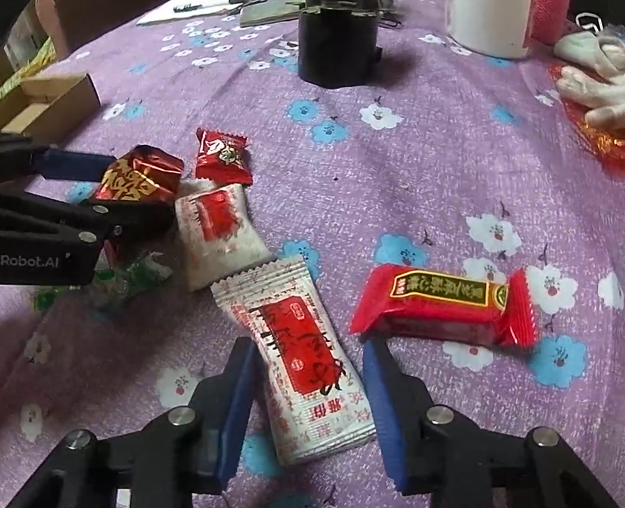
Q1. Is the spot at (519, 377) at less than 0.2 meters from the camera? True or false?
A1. true

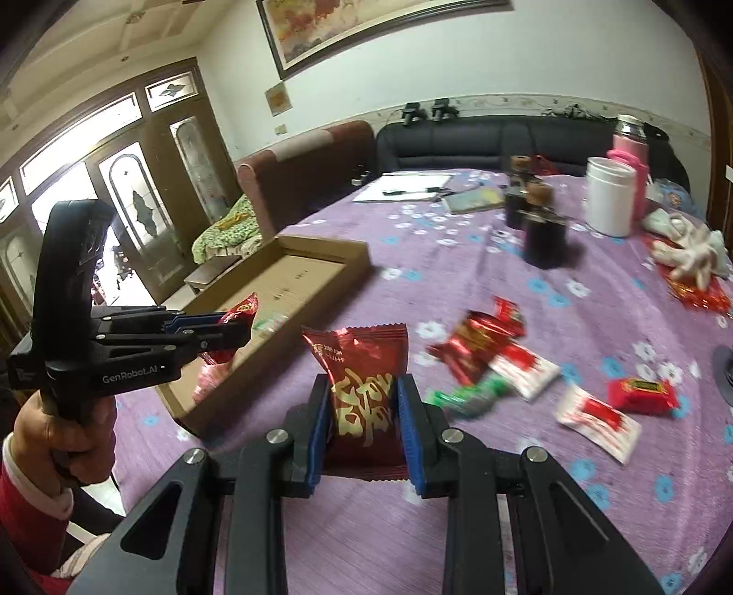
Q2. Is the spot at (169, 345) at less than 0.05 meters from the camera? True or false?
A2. false

